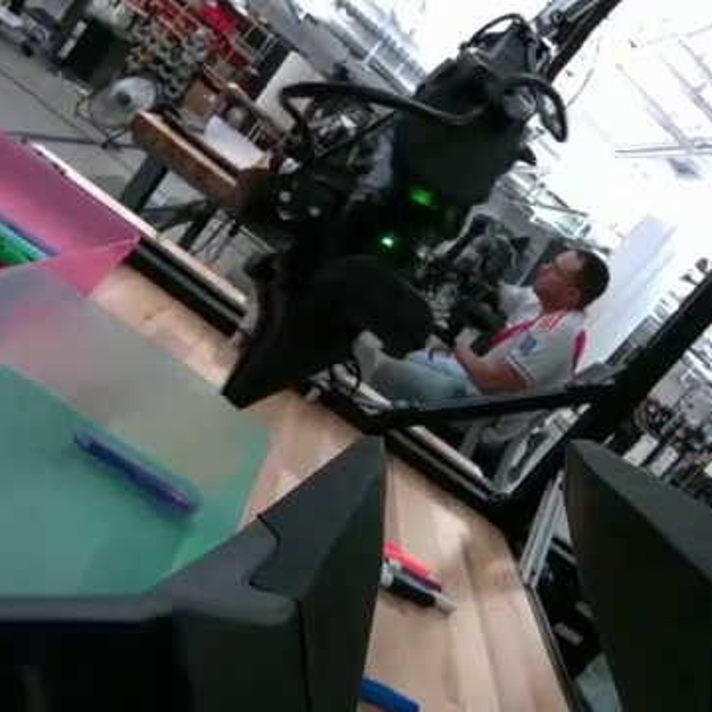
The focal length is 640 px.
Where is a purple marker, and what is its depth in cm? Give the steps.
Pixel: (177, 503)
Edge pixels: (76, 433), (191, 513)
Span in the image = sqrt((191 - 76)**2 + (513 - 433)**2) = 140 px
True span ~ 8.8 cm
Depth = focal length * true span / span in the image = 640 * 8.8 / 140 = 40.2 cm
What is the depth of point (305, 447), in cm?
63.1
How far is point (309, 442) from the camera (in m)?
0.644
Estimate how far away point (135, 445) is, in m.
0.441
